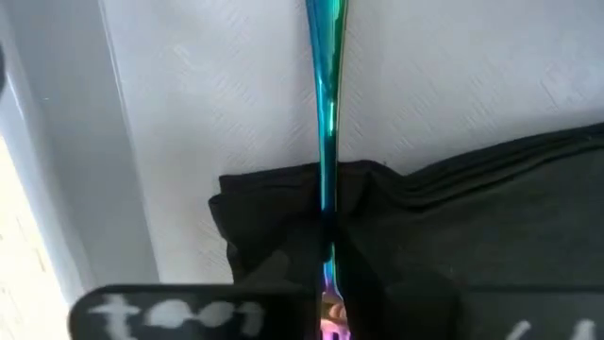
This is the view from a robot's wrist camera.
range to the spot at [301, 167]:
4.5 inches
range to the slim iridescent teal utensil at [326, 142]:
4.2 inches
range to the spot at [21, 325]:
5.8 inches
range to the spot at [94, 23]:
3.5 inches
